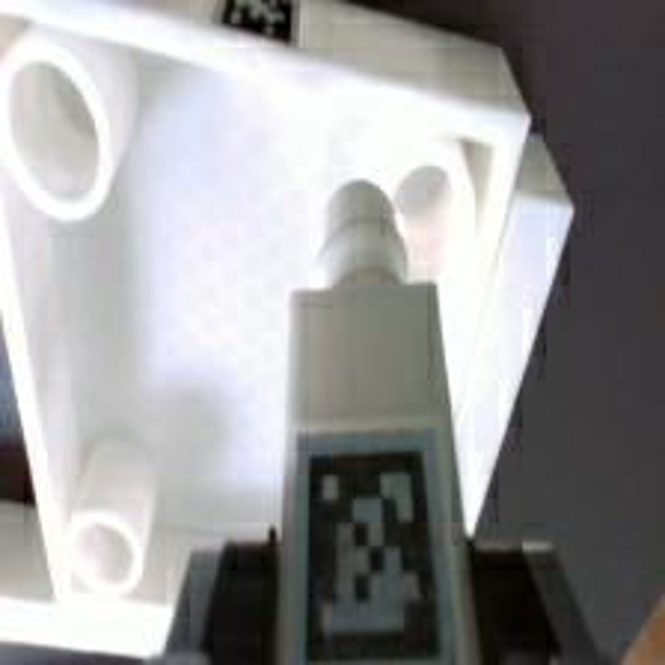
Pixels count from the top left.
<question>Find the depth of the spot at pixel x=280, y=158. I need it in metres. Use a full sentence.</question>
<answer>In camera coordinates, the spot at pixel x=280, y=158 has a depth of 0.173 metres.</answer>
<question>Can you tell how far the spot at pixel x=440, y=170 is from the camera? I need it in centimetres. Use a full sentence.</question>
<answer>From the viewpoint of this photo, the spot at pixel x=440, y=170 is 17.6 centimetres away.</answer>
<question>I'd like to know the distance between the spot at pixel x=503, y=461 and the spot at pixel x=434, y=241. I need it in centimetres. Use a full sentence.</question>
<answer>The distance from the spot at pixel x=503, y=461 to the spot at pixel x=434, y=241 is 9.4 centimetres.</answer>
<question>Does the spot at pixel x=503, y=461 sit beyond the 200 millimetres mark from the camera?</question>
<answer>Yep</answer>
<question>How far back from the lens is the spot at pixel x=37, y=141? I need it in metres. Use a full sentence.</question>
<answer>From the viewpoint of this photo, the spot at pixel x=37, y=141 is 0.150 metres away.</answer>
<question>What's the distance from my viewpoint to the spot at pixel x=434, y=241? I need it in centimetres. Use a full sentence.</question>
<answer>The spot at pixel x=434, y=241 has a depth from the camera of 17.9 centimetres.</answer>
